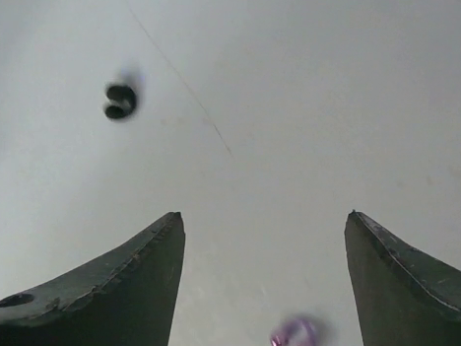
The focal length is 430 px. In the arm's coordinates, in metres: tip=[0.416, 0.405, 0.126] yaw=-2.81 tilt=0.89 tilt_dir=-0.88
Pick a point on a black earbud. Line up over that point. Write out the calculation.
Black earbud: pixel (120, 101)
Where the gripper would land: (338, 188)
Offset right in the image ~ -0.154 m
Offset up in the image ~ 0.055 m
Image right, in the arm's axes = (cos(yaw), sin(yaw)) = (cos(-2.81), sin(-2.81)) = (-0.946, -0.326)
Image up, in the arm's axes = (-sin(yaw), cos(yaw)) = (0.326, -0.946)
Move = offset right * image right + offset up * image up = -0.154 * (-0.946, -0.326) + 0.055 * (0.326, -0.946) = (0.164, -0.002) m
New position = tip + move = (0.416, 0.405) + (0.164, -0.002) = (0.580, 0.403) m
Length of the move = sqrt(0.164**2 + (-0.002)**2) = 0.164 m
Lined up already (within 0.02 m)? 0.164 >= 0.02, so no
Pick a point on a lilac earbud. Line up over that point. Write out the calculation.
Lilac earbud: pixel (294, 342)
Where the gripper would land: (338, 188)
Offset right in the image ~ -0.029 m
Offset up in the image ~ -0.101 m
Image right, in the arm's axes = (cos(yaw), sin(yaw)) = (cos(-2.81), sin(-2.81)) = (-0.946, -0.326)
Image up, in the arm's axes = (-sin(yaw), cos(yaw)) = (0.326, -0.946)
Move = offset right * image right + offset up * image up = -0.029 * (-0.946, -0.326) + (-0.101) * (0.326, -0.946) = (-0.005, 0.105) m
New position = tip + move = (0.416, 0.405) + (-0.005, 0.105) = (0.411, 0.510) m
Length of the move = sqrt((-0.005)**2 + 0.105**2) = 0.105 m
Lined up already (within 0.02 m)? 0.105 >= 0.02, so no
